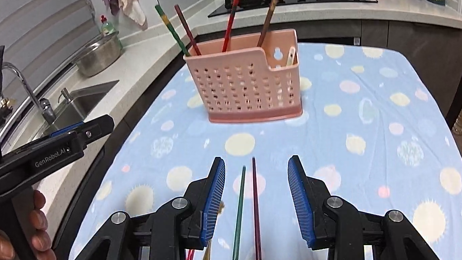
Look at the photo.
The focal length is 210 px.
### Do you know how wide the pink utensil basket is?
Roughly 17.7 cm

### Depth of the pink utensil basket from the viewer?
Roughly 33.9 cm

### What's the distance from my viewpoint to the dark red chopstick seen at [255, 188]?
Roughly 28.4 cm

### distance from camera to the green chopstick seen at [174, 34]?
Roughly 30.9 cm

